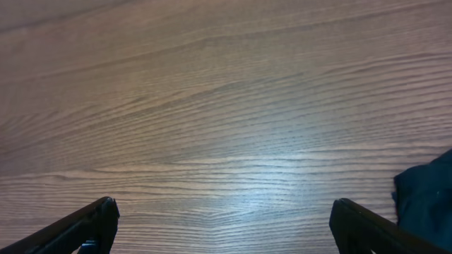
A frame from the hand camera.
**Question:** Where does the black garment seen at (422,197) sit, left or right, with respect to the gripper?
**Answer:** Right.

**Question:** Tool tip moves 0.074 m along its heading. Still short of the black garment afterwards? Yes or no?
**Answer:** Yes.

